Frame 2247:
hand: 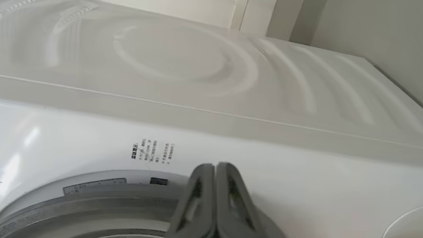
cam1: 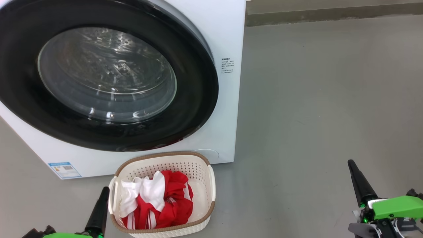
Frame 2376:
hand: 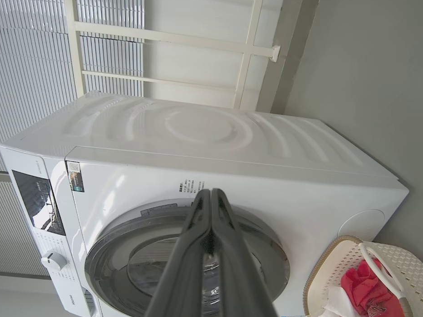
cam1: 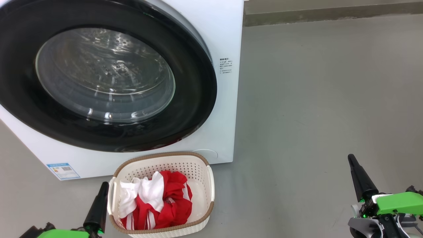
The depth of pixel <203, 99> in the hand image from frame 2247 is 0.544 m.
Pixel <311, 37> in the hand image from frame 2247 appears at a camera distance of 1.360 m.
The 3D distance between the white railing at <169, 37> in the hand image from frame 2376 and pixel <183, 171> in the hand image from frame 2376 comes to 1.032 m.
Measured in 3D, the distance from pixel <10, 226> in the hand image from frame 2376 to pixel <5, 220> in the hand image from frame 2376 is 0.058 m.
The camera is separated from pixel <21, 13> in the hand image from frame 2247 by 0.702 m.
